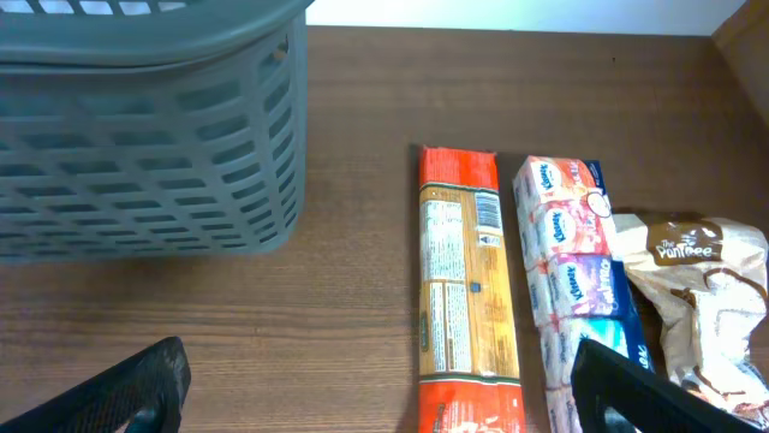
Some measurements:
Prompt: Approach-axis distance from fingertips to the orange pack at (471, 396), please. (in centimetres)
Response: 14.4 centimetres

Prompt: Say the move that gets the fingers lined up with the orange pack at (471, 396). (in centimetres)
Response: right: 6.9 centimetres and down: 18.1 centimetres

